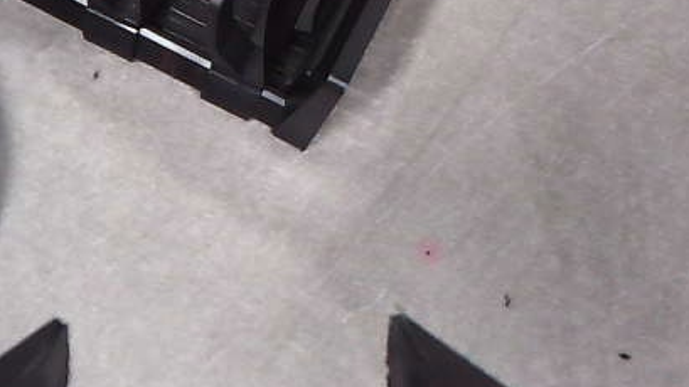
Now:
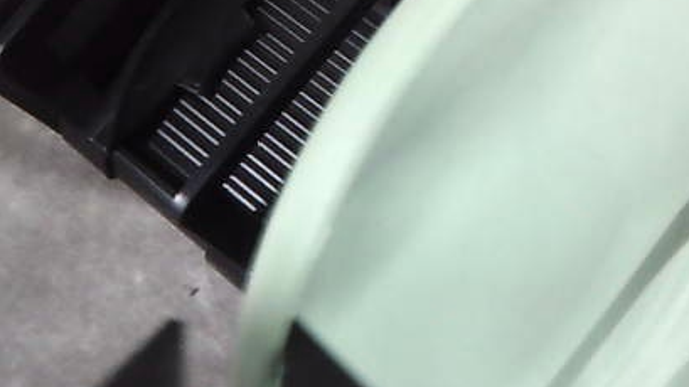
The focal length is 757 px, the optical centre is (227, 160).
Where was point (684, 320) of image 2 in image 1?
out of view
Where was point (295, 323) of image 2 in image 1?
on the gripper
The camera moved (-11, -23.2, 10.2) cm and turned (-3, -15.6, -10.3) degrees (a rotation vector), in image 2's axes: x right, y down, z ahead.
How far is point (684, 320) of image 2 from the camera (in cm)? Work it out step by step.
Match in image 1: out of view, so can't triangulate
Estimated depth ≈ 22.5 cm
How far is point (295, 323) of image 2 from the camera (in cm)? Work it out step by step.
Match in image 1: it moves with the camera, so can't triangulate
Estimated depth ≈ 11.5 cm
